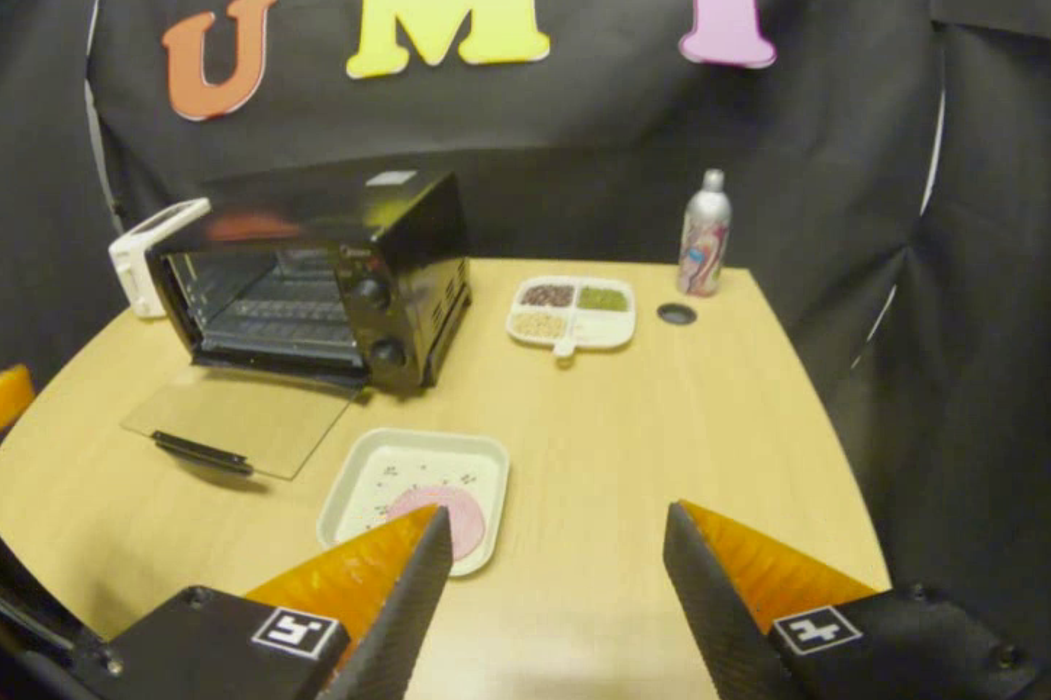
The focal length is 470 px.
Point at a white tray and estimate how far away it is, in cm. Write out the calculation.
Location: (596, 326)
Edge pixels: (508, 316), (635, 316)
Span in the image = 635 - 508 = 127 px
Real span ≈ 16.1 cm
Depth = focal length · real span / span in the image = 470 · 16.1 / 127 = 59.6 cm
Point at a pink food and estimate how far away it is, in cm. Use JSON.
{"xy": [467, 515], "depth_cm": 34.6}
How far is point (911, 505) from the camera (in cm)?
59.0
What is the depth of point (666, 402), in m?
0.458
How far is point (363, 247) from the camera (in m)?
0.372
